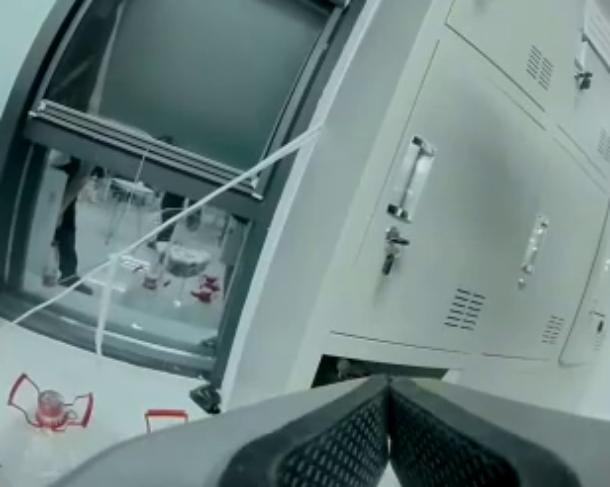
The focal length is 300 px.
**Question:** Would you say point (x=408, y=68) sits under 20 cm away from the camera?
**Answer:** No

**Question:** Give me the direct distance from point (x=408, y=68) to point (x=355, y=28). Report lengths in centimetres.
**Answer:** 77.5 cm

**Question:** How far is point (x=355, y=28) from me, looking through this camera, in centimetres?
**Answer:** 89.9 cm

